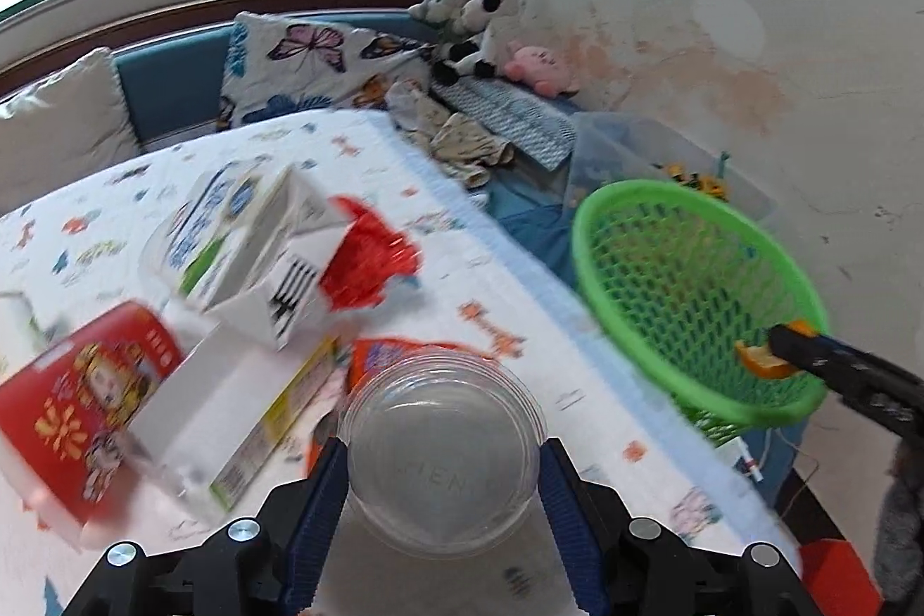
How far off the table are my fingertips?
8.0 centimeters.
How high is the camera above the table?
20.0 centimeters.
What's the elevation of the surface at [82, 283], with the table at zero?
0.0 centimeters.
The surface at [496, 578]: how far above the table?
0.0 centimeters.
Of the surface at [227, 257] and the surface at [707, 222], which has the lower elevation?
The surface at [707, 222].
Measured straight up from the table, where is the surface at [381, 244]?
7.1 centimeters.
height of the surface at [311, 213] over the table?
10.6 centimeters.
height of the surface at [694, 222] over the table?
1.8 centimeters.
